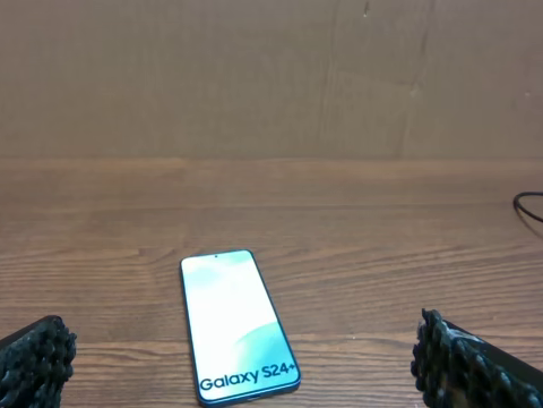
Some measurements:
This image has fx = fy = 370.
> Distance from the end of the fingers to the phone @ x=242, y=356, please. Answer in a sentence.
Measured from the fingertips, the phone @ x=242, y=356 is 199 mm away.
